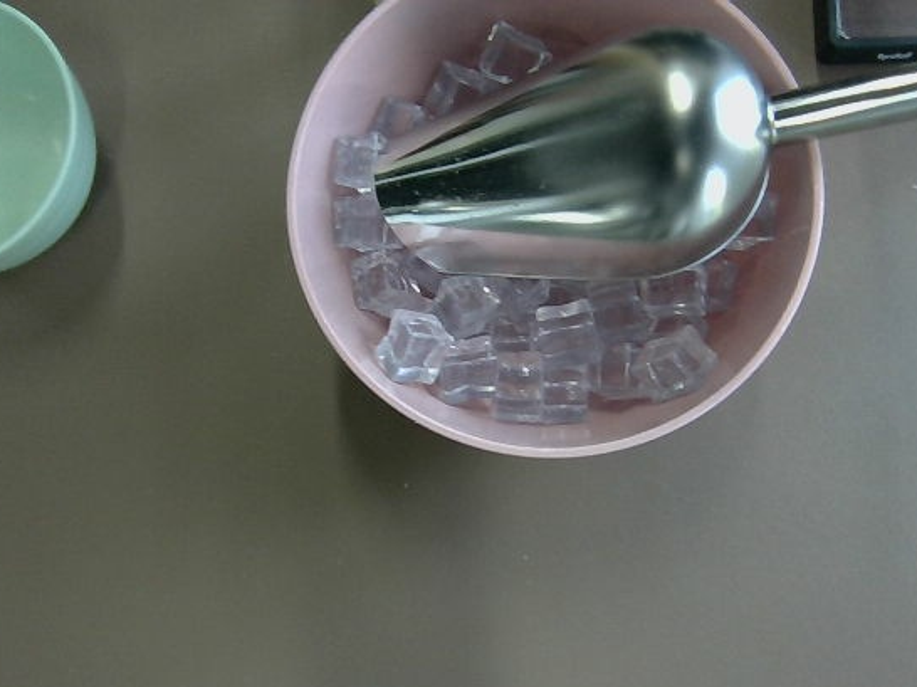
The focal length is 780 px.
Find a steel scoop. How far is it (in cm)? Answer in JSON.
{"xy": [620, 167], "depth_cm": 27.7}
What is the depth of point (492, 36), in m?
0.333
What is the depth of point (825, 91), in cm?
26.7
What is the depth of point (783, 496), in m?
0.364
